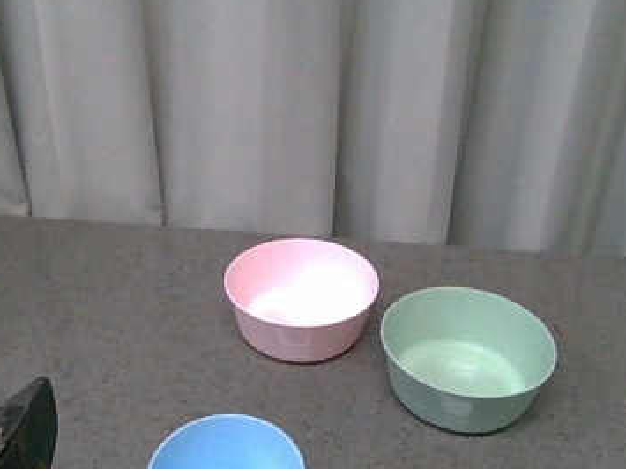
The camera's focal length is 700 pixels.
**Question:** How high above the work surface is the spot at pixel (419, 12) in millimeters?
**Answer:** Its height is 222 mm.

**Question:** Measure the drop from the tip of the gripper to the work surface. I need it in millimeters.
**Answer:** The drop is 280 mm.

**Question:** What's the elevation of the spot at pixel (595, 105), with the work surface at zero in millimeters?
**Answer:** It's 142 mm up.

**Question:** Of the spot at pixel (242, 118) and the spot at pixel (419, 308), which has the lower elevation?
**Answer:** The spot at pixel (419, 308) is lower.

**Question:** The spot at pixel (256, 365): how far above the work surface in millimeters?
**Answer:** It's 0 mm up.

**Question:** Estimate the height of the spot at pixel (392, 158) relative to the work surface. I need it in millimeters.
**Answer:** Its height is 86 mm.

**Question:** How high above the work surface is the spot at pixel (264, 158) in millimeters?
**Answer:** It's 86 mm up.

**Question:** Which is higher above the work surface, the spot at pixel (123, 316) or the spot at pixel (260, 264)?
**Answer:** It's the spot at pixel (260, 264).

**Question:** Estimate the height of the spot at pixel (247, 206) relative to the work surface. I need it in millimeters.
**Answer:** Its height is 29 mm.

